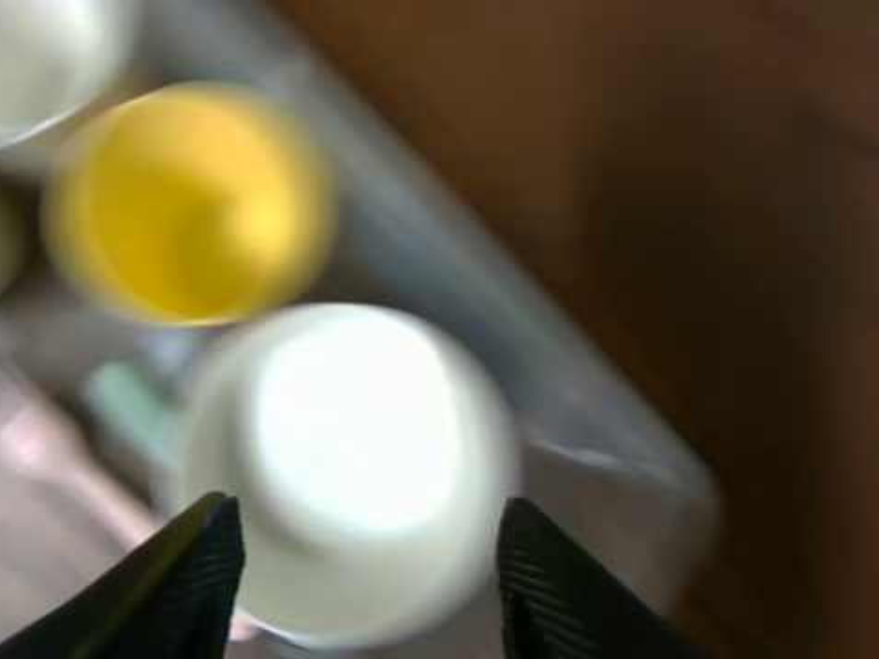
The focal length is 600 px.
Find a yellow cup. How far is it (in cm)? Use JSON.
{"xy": [191, 220], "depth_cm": 23.7}
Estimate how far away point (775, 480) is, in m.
0.303
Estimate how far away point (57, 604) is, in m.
0.255
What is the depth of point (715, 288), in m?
0.302
